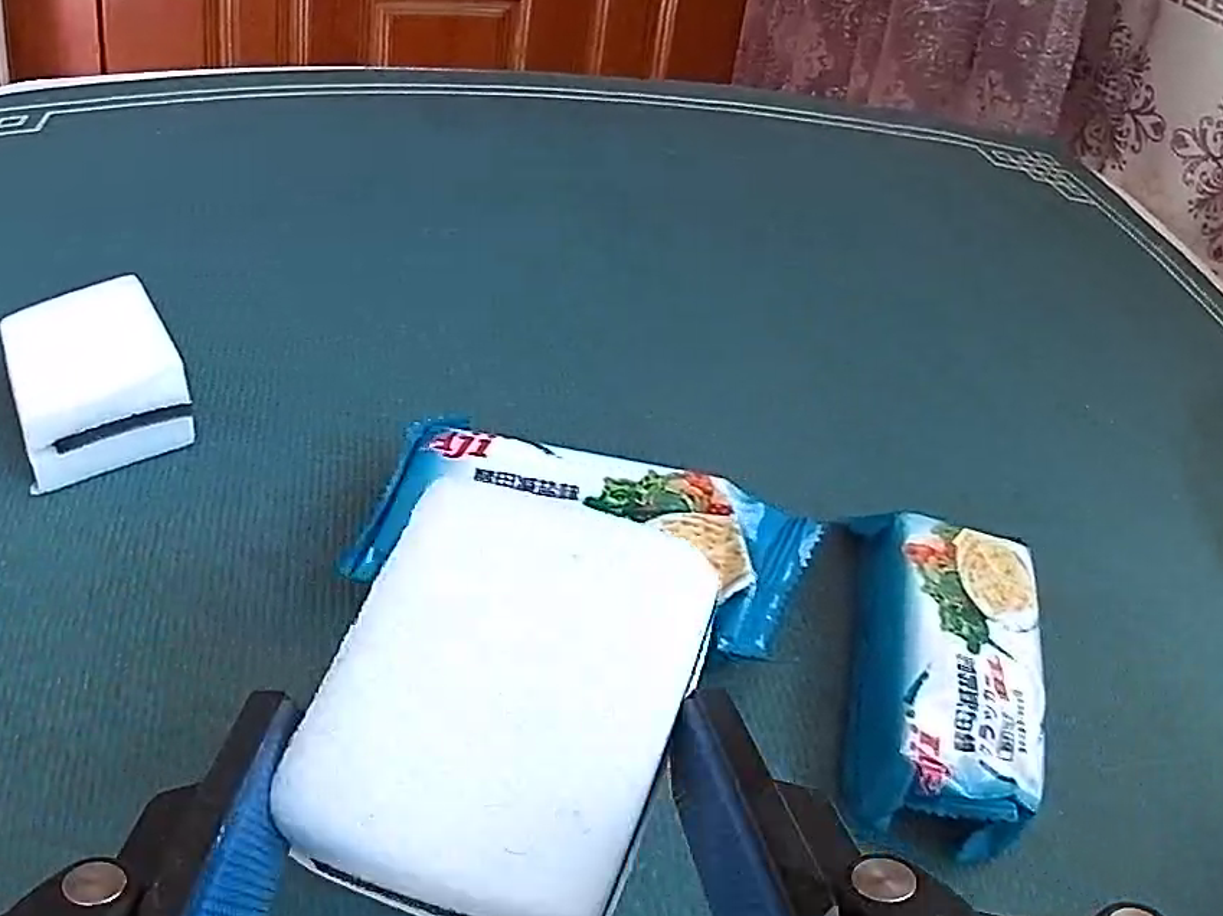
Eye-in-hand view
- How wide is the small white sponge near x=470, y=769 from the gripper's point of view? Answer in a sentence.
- The real width of the small white sponge near x=470, y=769 is roughly 43 mm.
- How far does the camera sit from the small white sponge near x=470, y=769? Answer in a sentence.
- The depth at the small white sponge near x=470, y=769 is 104 mm.
